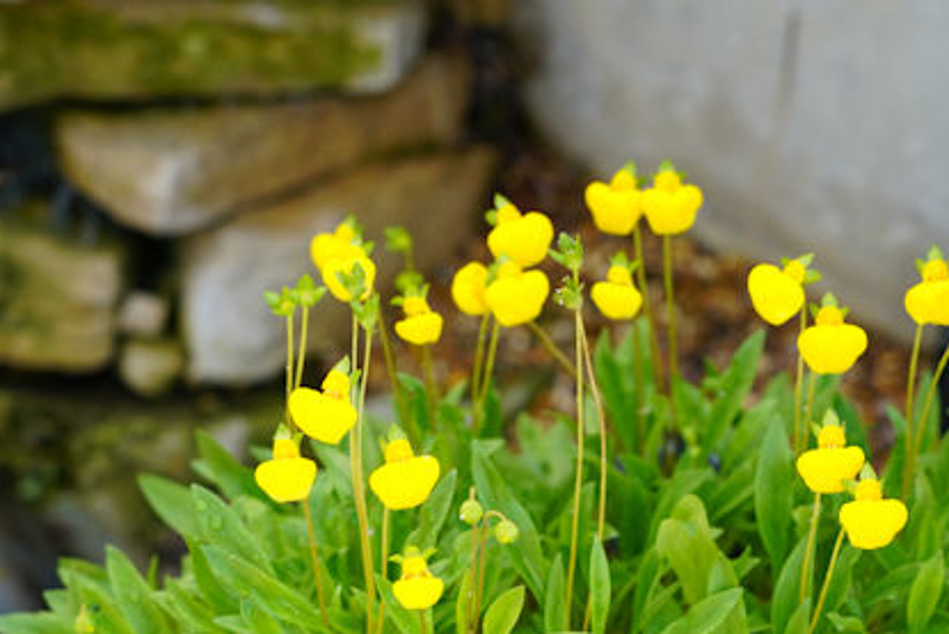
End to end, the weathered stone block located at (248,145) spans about 24.0 cm.
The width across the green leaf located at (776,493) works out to 1.2 cm.
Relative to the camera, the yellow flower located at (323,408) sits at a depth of 50.8 cm.
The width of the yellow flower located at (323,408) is 1.8 cm.
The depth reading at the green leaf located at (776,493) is 62.8 cm.
